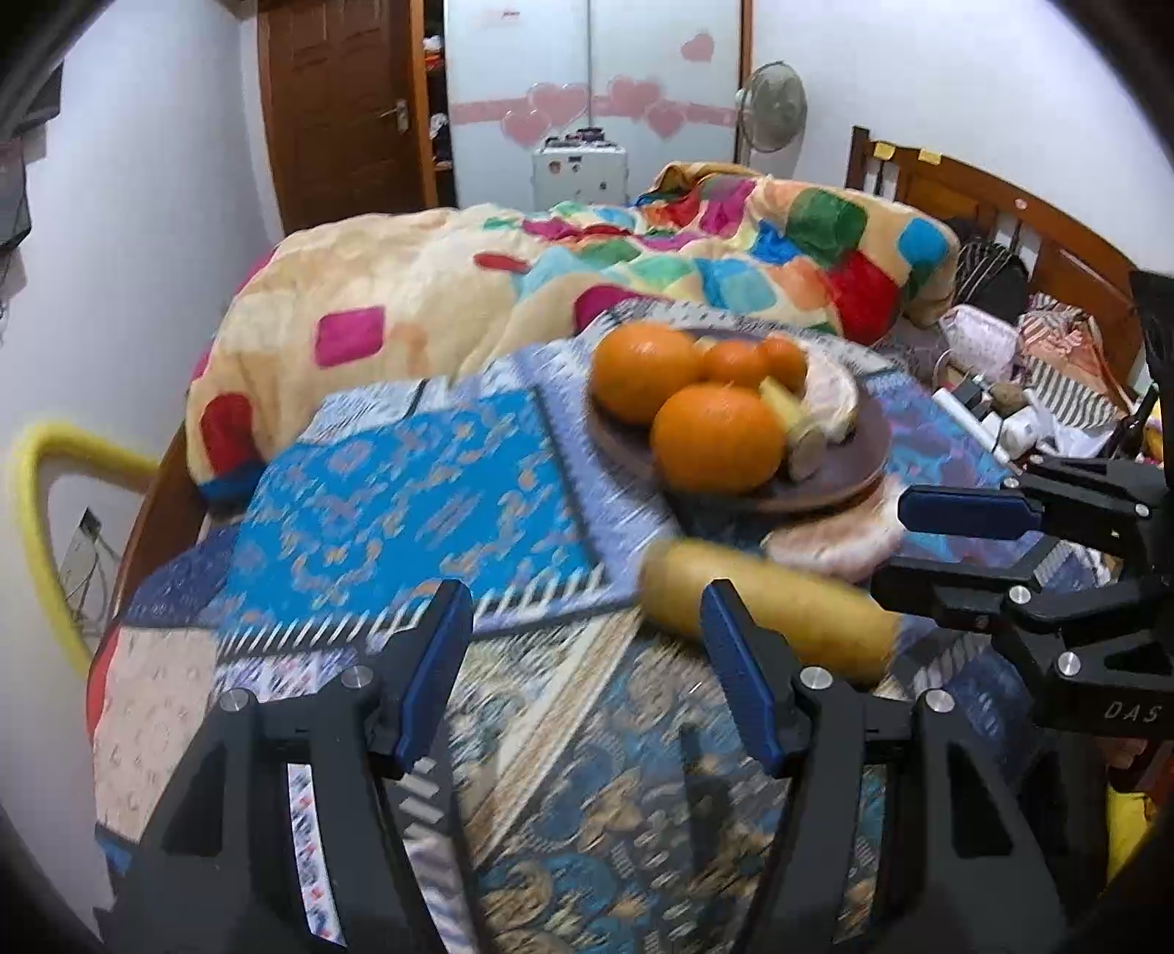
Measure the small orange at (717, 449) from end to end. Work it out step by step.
True size ≈ 5.0 cm
Endpoints: (717, 384), (717, 493)
Size in the image = 493 - 384 = 109 px
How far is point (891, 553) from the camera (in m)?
0.172
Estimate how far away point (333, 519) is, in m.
0.228
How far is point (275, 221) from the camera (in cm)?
180.8
